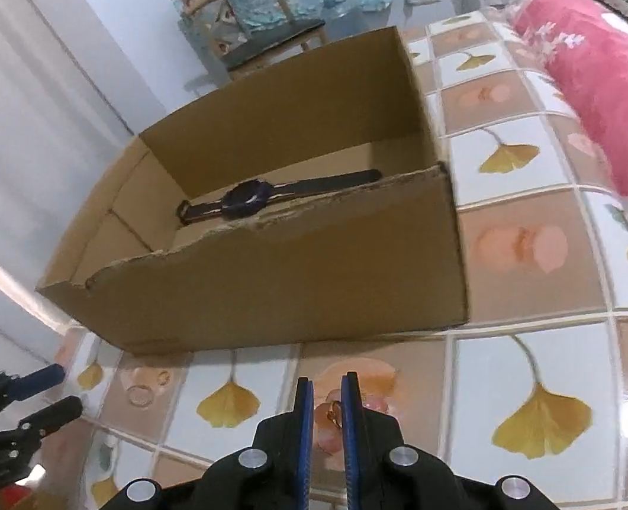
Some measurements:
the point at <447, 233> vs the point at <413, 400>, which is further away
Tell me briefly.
That would be the point at <413, 400>.
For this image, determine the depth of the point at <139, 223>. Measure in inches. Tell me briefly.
It's roughly 13.8 inches from the lens.
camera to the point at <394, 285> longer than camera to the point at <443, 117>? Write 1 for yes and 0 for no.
0
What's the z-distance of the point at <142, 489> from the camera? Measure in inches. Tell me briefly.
2.2 inches, roughly.
